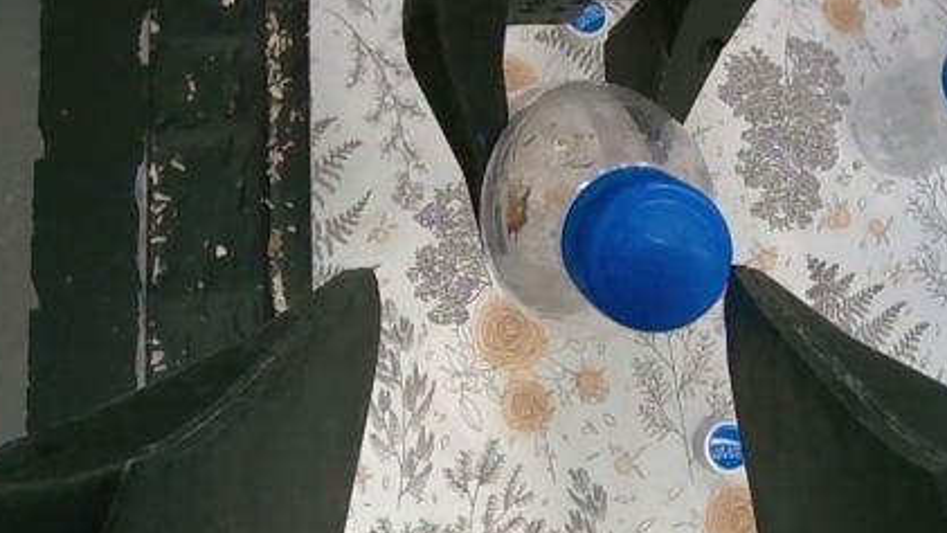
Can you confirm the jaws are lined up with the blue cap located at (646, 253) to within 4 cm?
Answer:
Yes
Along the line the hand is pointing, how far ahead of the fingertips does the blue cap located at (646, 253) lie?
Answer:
0.010 m
